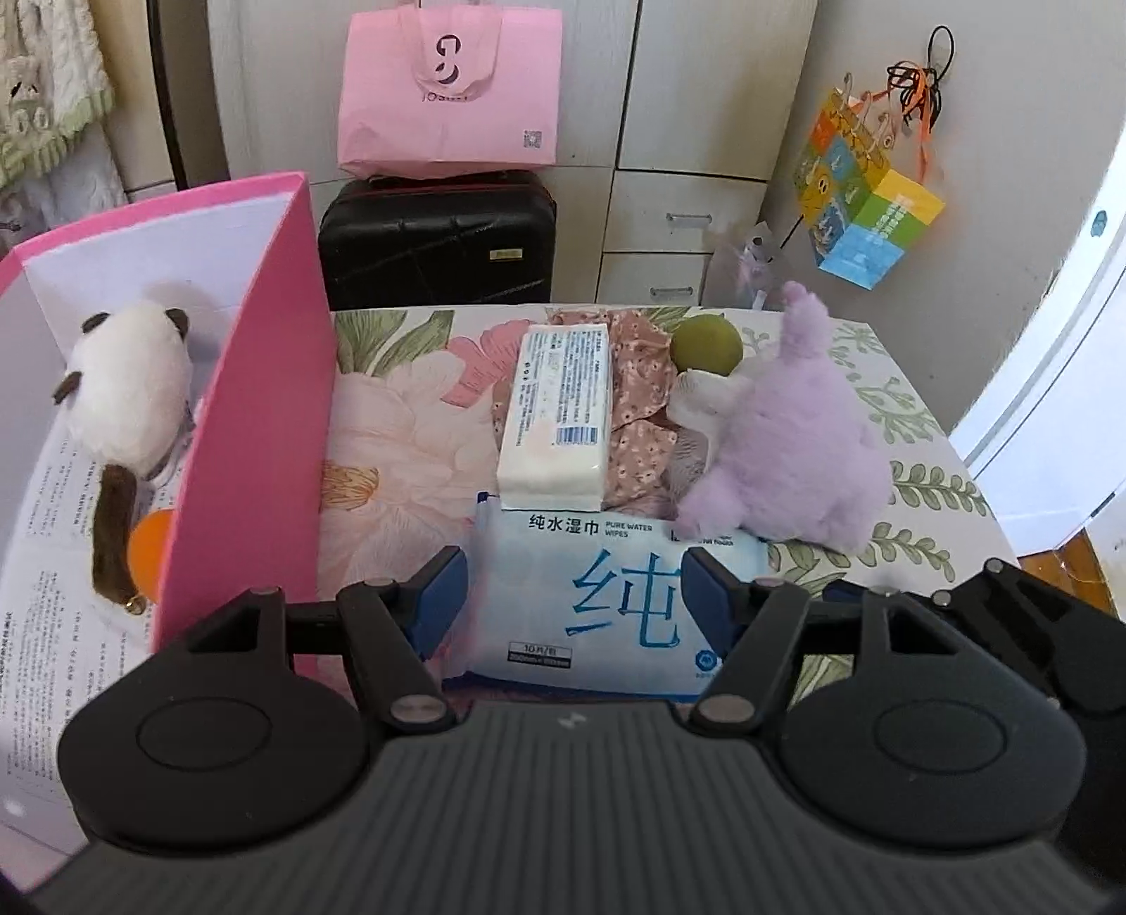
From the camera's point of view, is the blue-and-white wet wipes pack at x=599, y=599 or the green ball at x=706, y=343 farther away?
The green ball.
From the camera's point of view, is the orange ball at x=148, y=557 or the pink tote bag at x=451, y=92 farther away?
The pink tote bag.
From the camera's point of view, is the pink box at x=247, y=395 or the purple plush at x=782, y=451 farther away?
The purple plush.
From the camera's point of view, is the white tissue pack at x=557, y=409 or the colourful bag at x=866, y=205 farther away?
The colourful bag.
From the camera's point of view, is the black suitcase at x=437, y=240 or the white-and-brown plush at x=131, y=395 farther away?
The black suitcase.
